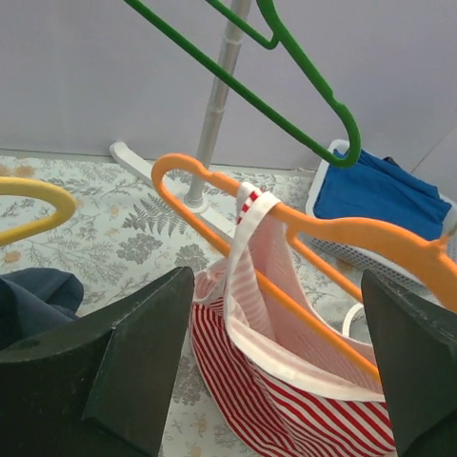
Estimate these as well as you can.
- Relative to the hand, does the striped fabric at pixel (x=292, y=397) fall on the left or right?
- right
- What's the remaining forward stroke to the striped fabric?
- ~0.8 centimetres
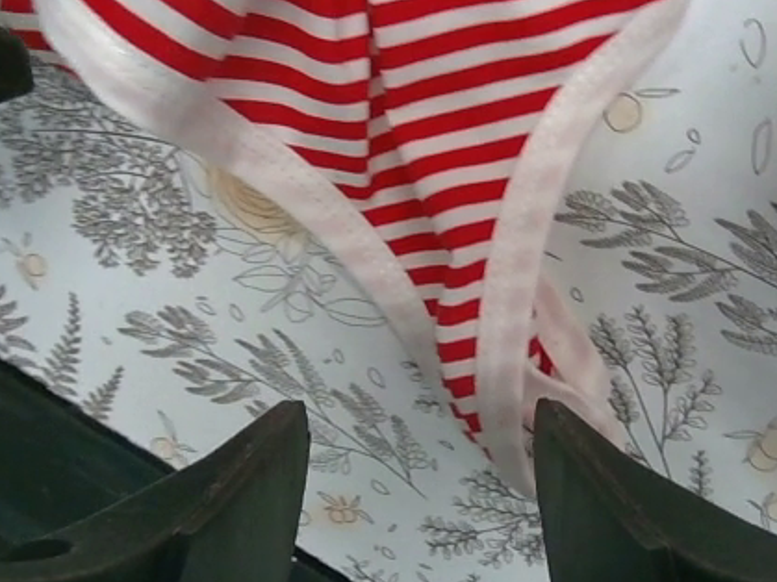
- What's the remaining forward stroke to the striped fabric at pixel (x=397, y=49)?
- ~8.2 centimetres
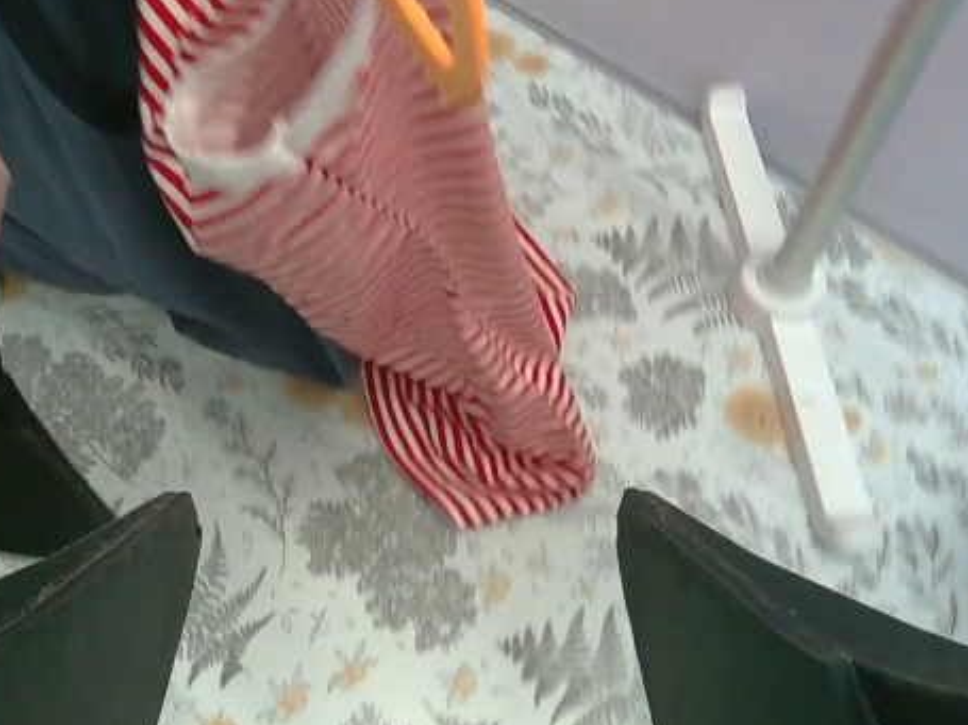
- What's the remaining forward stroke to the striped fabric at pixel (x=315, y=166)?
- ~16.6 centimetres
